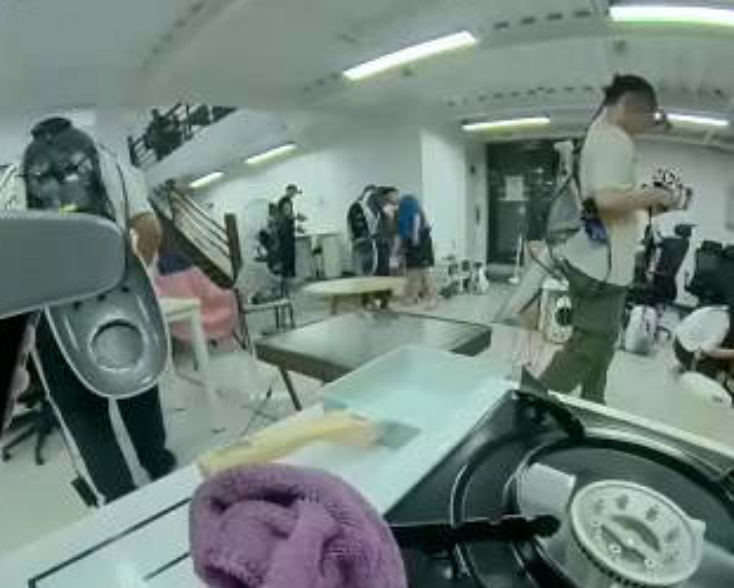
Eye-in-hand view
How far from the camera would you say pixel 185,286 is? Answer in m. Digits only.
3.40

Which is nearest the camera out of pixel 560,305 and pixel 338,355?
pixel 338,355

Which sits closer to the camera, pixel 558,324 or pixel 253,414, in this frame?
pixel 253,414

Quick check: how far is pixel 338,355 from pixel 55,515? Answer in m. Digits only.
1.62

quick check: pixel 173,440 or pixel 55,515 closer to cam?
pixel 55,515

